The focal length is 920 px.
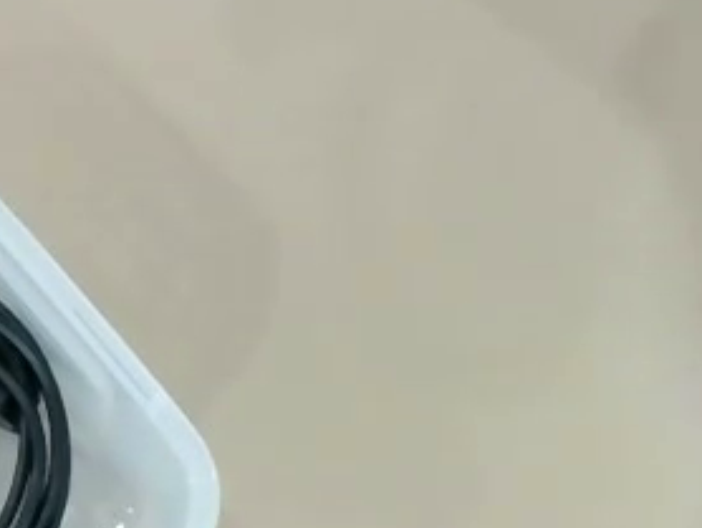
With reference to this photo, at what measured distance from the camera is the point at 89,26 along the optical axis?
0.485 m

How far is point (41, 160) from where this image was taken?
0.452m

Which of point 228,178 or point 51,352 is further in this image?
point 228,178

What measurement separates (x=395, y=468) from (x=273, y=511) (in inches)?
2.59

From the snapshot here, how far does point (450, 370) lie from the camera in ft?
1.565

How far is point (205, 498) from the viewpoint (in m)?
0.314

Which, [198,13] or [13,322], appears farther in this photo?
[198,13]

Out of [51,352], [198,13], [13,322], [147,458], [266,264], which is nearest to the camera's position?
[147,458]

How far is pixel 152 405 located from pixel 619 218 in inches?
13.14

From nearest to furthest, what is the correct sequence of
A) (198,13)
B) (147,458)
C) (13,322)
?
(147,458) → (13,322) → (198,13)

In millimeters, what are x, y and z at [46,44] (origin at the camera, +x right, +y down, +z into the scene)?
(-161, -124, 474)

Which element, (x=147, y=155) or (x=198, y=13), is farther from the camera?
(x=198, y=13)

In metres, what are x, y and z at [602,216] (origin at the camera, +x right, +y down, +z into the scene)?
(0.151, -0.031, 0.537)

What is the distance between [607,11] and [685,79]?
0.227 ft

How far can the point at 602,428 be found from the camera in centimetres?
49.3

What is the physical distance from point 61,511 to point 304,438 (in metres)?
0.129

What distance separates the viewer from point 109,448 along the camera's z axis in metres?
0.408

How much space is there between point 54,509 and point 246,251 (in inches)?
6.61

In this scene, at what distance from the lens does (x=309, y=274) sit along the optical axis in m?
0.472

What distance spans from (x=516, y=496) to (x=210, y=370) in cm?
17.2

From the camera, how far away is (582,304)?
513mm

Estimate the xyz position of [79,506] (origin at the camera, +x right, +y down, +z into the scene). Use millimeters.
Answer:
(-123, 110, 395)

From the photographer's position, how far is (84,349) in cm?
31.9
